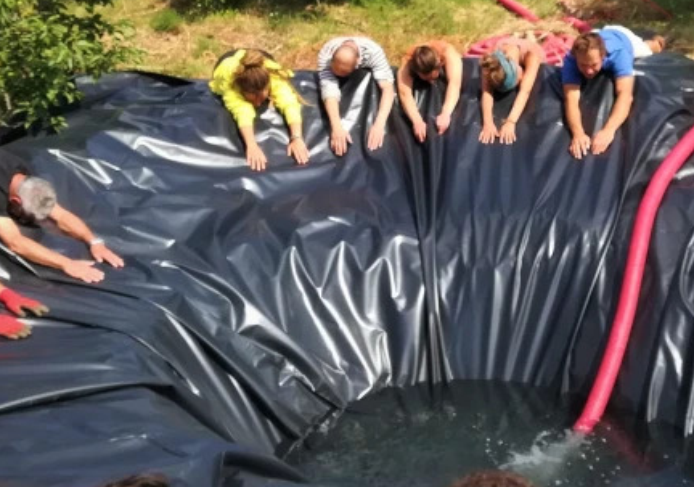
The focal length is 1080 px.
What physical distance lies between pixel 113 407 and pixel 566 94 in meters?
3.04

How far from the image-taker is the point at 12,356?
193 inches

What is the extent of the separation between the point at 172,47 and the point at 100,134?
3496 millimetres

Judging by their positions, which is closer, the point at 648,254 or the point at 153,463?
the point at 153,463

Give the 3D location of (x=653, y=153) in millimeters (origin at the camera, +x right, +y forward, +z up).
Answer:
(1695, 5819, 493)

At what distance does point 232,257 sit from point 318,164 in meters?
0.82

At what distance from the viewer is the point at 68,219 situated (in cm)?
569

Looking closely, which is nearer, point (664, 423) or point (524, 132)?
point (664, 423)

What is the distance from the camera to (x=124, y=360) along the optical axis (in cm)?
498

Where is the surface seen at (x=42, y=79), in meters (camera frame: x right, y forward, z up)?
(-1.68, 6.31, 0.93)

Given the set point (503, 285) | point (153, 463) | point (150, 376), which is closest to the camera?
point (153, 463)

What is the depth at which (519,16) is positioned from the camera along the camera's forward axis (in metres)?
9.49

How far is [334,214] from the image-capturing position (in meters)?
6.13

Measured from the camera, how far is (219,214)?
6035 millimetres

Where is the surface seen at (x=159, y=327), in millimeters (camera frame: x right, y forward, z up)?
(-867, 5370, -384)

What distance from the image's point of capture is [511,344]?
5.81 metres

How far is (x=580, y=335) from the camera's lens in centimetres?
563

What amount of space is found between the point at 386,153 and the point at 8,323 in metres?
2.30

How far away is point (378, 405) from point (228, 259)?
1.10 meters

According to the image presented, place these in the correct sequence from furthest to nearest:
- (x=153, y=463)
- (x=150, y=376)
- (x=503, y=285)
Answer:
(x=503, y=285), (x=150, y=376), (x=153, y=463)

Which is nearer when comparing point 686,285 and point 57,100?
point 686,285

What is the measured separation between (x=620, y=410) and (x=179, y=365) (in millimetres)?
2148

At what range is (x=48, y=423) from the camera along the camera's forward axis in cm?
448
